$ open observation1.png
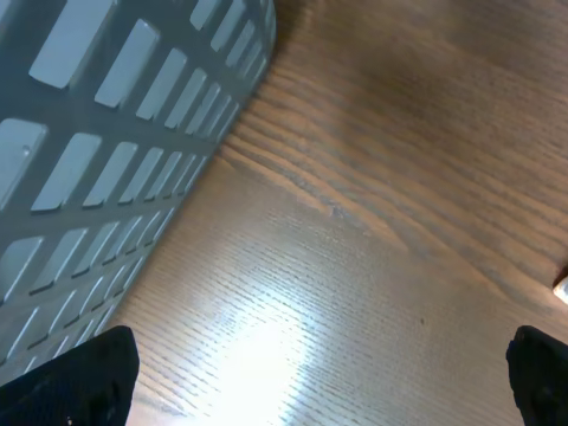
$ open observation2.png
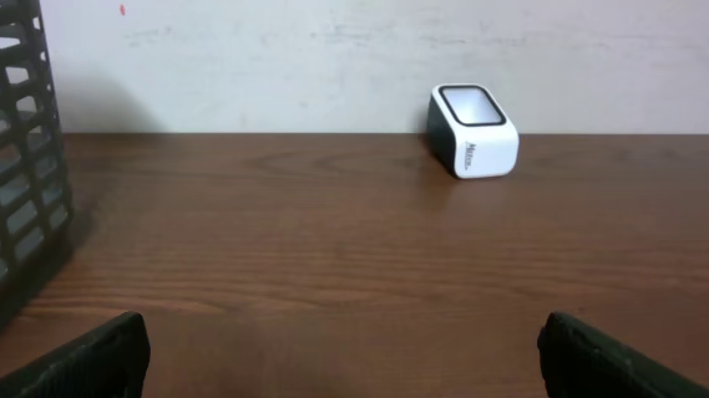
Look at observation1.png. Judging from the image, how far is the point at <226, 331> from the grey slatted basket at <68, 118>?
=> 20.7 centimetres.
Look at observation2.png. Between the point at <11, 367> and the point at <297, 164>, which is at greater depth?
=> The point at <297, 164>.
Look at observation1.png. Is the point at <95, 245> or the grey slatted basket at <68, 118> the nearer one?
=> The grey slatted basket at <68, 118>.
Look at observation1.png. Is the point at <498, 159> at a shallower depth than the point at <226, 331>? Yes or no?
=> Yes.
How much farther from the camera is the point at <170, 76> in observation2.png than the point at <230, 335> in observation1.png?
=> 26.3 centimetres.
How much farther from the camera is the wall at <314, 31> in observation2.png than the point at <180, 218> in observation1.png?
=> 25.1 centimetres.
